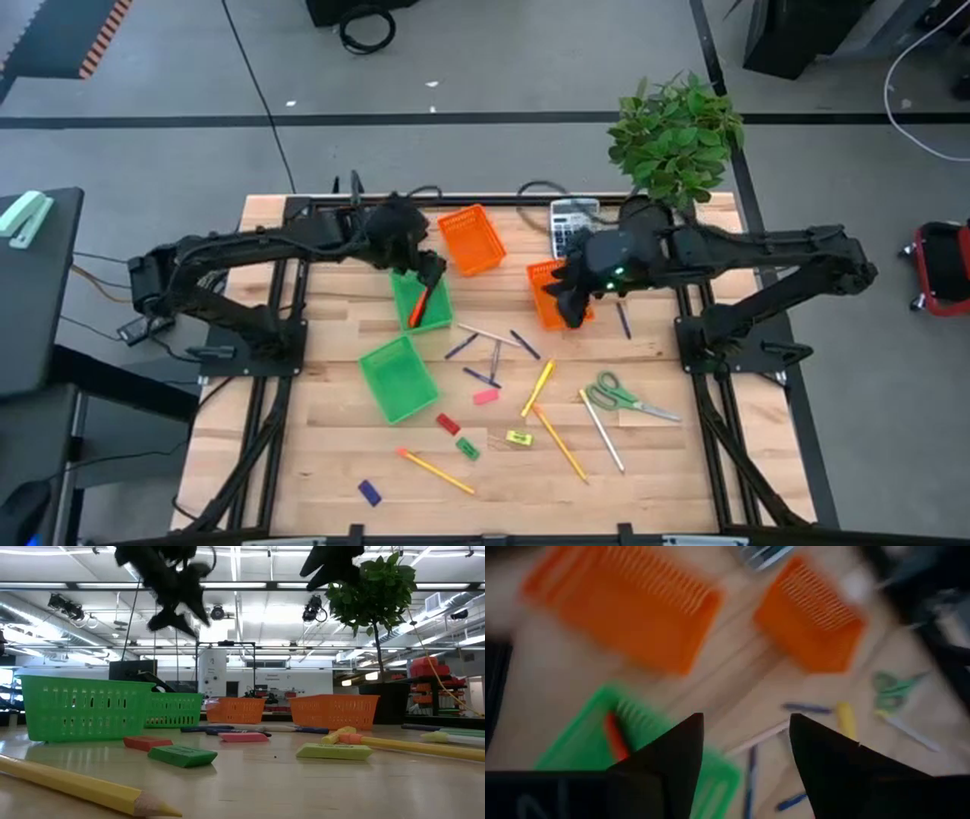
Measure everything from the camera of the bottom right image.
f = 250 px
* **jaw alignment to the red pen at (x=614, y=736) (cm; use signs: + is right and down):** (-12.2, 7.3)
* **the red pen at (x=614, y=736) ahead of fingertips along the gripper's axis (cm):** 11.0
